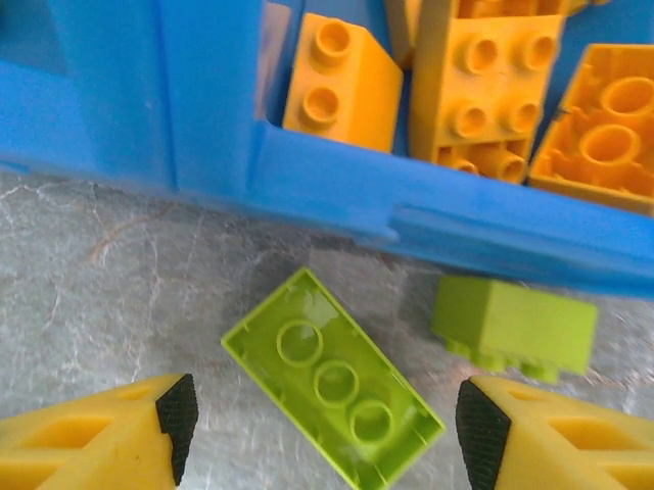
<question>Figure out the depth difference between the flat green brick at (332, 383) and the closer blue bin wall at (429, 209)
Report lengths in centimeters.</question>
<answer>By about 4.1 centimeters.</answer>
<question>Depth comparison between pixel (544, 193) and pixel (66, 245): which is farther?</question>
<answer>It would be pixel (66, 245).</answer>
<question>Distance between the blue bin wall at (429, 209) and the flat green brick at (332, 383) please
Report lengths in centimeters.</question>
<answer>6.4 centimeters</answer>
<question>Can you tell how far pixel (634, 174) is from the camera (centimeters)?</question>
<answer>Looks like 10.8 centimeters.</answer>
<question>Camera distance of pixel (476, 374) (centimeters)?</question>
<answer>About 13.5 centimeters from the camera.</answer>
